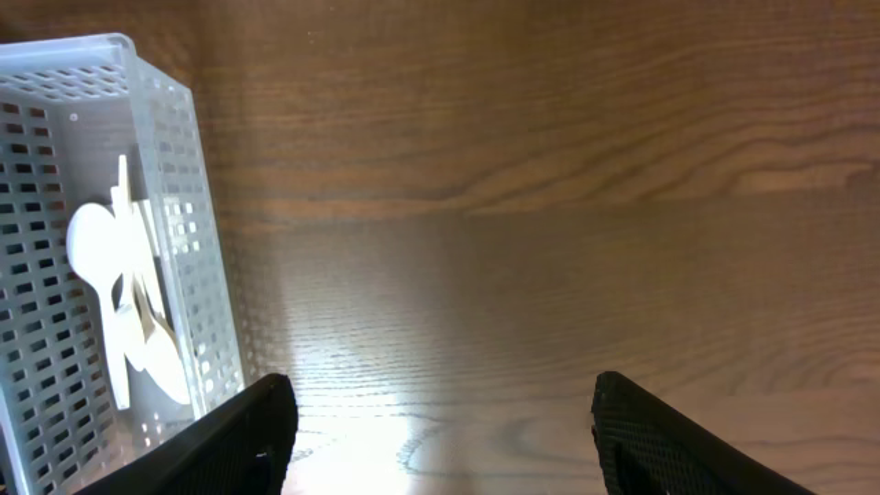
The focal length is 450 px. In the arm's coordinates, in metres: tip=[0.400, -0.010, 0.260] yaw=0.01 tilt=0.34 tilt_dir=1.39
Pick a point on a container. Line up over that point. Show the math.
Container: at (92, 105)
Spot straight below the gripper: (416, 257)
Error right in the picture ~ -0.246 m
Error up in the picture ~ 0.119 m
Picture right, in the arm's axes = (cos(yaw), sin(yaw)) = (cos(0.01), sin(0.01)) = (1.000, 0.010)
Picture up, in the arm's axes = (-sin(yaw), cos(yaw)) = (-0.010, 1.000)
Move = error right * picture right + error up * picture up = -0.246 * (1.000, 0.010) + 0.119 * (-0.010, 1.000) = (-0.247, 0.117) m
New position = tip + move = (0.400, -0.010) + (-0.247, 0.117) = (0.153, 0.107) m
Distance to move = sqrt((-0.247)**2 + 0.117**2) = 0.273 m
Lined up to begin with (within 0.02 m)? 0.273 >= 0.02, so no
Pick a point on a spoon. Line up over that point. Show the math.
Spoon: at (92, 238)
Spot straight below the gripper: (416, 257)
Error right in the picture ~ -0.250 m
Error up in the picture ~ 0.017 m
Picture right, in the arm's axes = (cos(yaw), sin(yaw)) = (cos(0.01), sin(0.01)) = (1.000, 0.010)
Picture up, in the arm's axes = (-sin(yaw), cos(yaw)) = (-0.010, 1.000)
Move = error right * picture right + error up * picture up = -0.250 * (1.000, 0.010) + 0.017 * (-0.010, 1.000) = (-0.250, 0.015) m
New position = tip + move = (0.400, -0.010) + (-0.250, 0.015) = (0.150, 0.005) m
Distance to move = sqrt((-0.250)**2 + 0.015**2) = 0.250 m
Lined up to begin with (within 0.02 m)? 0.250 >= 0.02, so no
